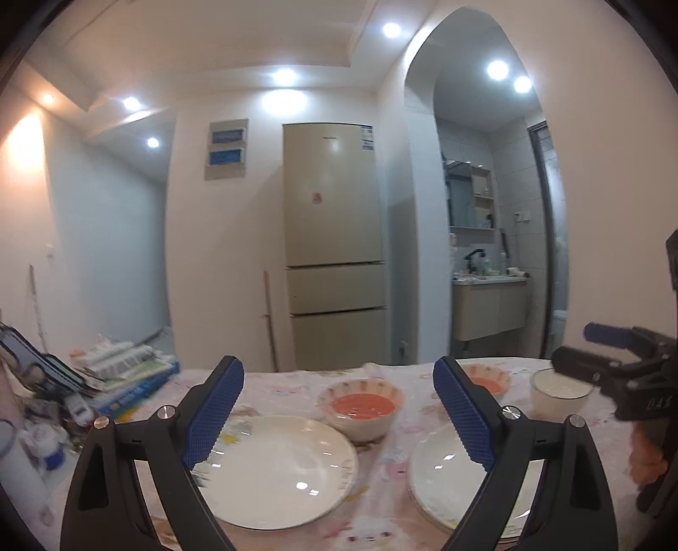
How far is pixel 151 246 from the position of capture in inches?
118.04

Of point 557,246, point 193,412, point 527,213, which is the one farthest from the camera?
point 527,213

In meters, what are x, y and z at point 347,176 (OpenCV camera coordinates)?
(0.046, -0.597, 1.329)

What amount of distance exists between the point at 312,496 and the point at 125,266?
3.41m

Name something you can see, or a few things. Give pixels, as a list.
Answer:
- white cup-like vessel (557, 396)

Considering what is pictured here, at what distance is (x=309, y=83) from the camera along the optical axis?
165.3cm

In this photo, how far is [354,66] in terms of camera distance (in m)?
1.46

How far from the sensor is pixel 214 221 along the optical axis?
1.67 meters

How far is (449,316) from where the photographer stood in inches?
63.04

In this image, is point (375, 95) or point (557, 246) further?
point (375, 95)

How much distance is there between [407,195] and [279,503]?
168.8cm

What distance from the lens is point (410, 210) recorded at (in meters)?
1.57

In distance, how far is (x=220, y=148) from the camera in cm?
163.1

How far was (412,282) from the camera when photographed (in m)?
1.62

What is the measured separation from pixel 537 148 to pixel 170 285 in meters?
3.21

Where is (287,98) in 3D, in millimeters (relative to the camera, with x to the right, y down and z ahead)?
(-411, -1515, 1686)

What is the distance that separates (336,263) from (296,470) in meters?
1.15

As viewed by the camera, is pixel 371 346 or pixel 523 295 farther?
pixel 523 295
